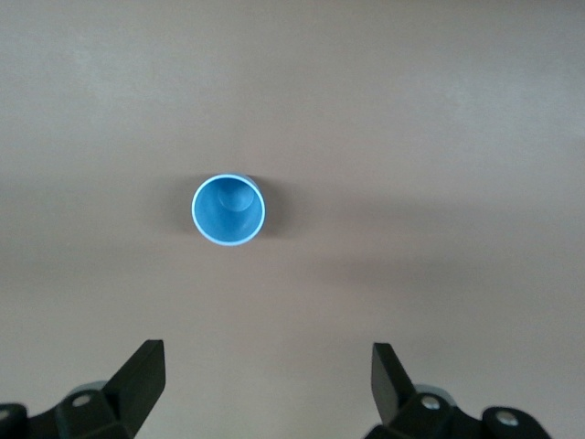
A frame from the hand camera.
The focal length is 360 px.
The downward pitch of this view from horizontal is 76 deg.
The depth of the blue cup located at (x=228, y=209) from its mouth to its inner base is 8 cm.
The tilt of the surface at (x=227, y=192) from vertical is 84 deg.
